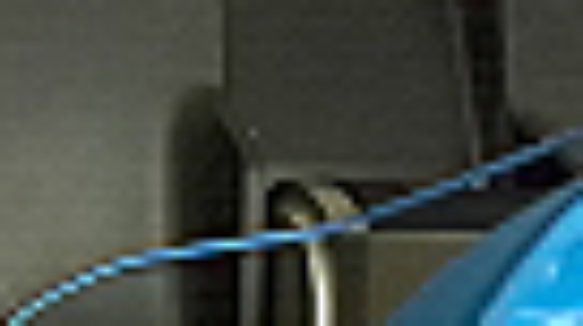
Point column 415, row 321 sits 15.4 cm from the camera.
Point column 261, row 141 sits 47.7 cm from the camera.
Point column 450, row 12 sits 57.1 cm from the camera.
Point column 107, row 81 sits 41.3 cm from the camera.
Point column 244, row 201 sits 38.6 cm from the camera.
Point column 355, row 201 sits 43.8 cm from the camera.
